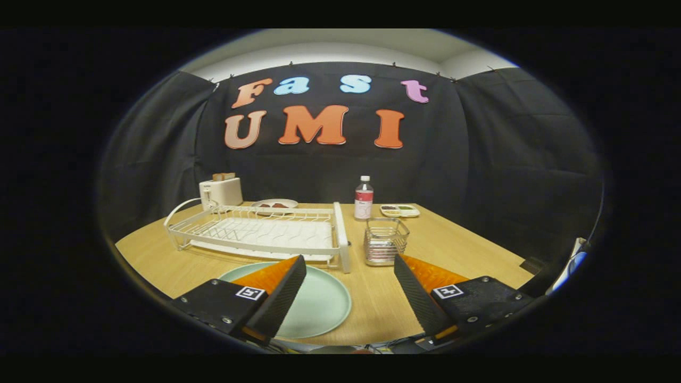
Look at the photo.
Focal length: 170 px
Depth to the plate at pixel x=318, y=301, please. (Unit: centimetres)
20.6 cm from the camera.
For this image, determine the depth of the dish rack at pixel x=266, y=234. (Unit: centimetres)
Depth: 45.6 cm.
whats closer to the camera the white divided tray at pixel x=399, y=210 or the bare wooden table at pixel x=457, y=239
the bare wooden table
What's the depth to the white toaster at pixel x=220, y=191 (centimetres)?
58.9 cm or so.
